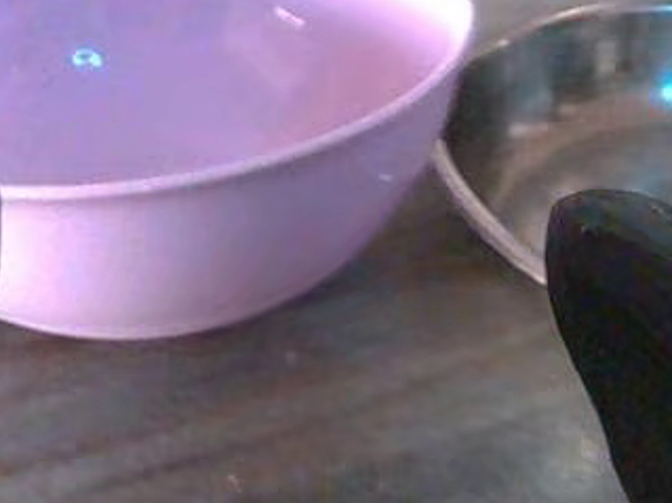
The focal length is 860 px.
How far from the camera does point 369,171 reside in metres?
0.142

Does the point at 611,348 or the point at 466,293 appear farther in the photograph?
the point at 466,293

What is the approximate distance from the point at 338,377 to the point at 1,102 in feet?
0.363

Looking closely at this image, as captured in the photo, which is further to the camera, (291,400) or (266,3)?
(266,3)

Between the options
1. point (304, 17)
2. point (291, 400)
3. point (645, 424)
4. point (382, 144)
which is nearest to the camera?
point (645, 424)

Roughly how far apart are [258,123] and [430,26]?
56mm

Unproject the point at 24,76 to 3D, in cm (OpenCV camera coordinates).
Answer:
(-8.2, -4.5, 21.2)

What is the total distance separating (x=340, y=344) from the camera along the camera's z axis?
181 millimetres

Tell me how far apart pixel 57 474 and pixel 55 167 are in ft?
0.281

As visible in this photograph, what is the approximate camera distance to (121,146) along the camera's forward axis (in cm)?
22.0

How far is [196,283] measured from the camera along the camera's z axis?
0.144 metres

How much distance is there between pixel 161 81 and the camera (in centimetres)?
22.7

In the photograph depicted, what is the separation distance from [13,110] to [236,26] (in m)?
0.063

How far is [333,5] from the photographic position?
21.6 centimetres

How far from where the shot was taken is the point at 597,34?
242 mm

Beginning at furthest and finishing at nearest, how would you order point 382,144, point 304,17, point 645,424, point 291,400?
point 304,17 → point 291,400 → point 382,144 → point 645,424

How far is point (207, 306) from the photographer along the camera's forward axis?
15.3 centimetres

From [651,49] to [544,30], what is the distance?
32 millimetres

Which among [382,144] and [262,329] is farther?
[262,329]

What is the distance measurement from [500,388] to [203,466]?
2.31 inches

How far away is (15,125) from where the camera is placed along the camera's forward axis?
8.20 inches

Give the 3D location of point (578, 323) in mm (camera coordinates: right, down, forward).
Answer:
(26, 8, 100)

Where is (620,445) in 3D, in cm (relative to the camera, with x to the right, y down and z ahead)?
(2.8, 1.9, 9.3)
